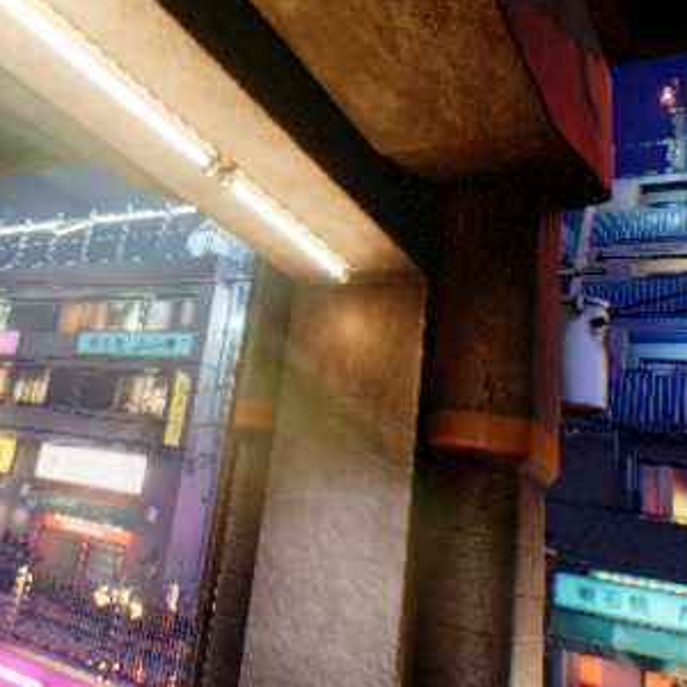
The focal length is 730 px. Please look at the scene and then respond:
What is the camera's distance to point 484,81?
541 cm

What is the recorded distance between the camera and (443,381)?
7693 mm

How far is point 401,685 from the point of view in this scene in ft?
22.9

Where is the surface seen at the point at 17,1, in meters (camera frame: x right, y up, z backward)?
(-1.87, 1.97, -3.73)

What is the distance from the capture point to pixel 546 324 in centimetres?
817

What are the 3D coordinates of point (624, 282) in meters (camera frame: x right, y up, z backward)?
(7.64, 1.92, -22.73)

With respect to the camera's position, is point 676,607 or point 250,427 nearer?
point 250,427

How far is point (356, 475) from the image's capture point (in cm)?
744

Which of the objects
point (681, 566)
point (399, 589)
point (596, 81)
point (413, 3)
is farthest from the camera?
point (681, 566)

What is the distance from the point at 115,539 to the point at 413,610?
67.2ft

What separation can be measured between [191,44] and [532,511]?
569cm

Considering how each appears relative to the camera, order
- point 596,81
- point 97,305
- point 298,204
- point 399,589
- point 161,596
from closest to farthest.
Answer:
point 298,204 → point 399,589 → point 596,81 → point 161,596 → point 97,305

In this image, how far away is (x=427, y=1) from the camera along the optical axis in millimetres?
4603

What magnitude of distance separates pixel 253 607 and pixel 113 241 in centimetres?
5788

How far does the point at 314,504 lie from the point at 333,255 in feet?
8.06

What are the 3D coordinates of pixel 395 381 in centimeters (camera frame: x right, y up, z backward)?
(43, -32, -754)

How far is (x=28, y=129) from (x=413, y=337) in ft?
25.6

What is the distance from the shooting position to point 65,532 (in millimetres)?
26601

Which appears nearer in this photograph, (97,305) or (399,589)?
(399,589)

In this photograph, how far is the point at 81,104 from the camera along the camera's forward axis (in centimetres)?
494

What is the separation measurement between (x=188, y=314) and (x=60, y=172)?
1050 inches

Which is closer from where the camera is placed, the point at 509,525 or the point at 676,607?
the point at 509,525

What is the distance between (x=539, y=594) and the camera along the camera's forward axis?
8051 millimetres
